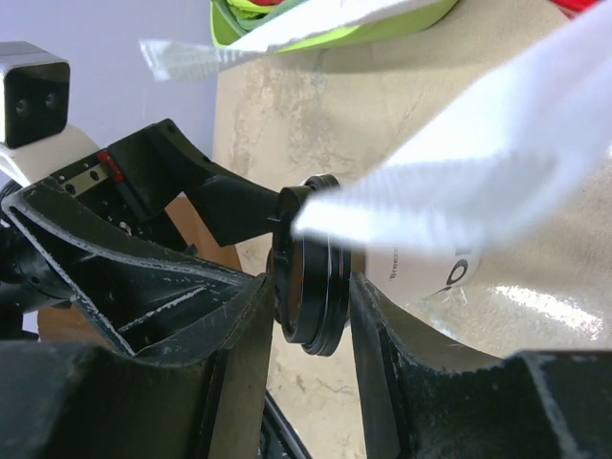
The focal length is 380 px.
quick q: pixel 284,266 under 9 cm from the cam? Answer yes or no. no
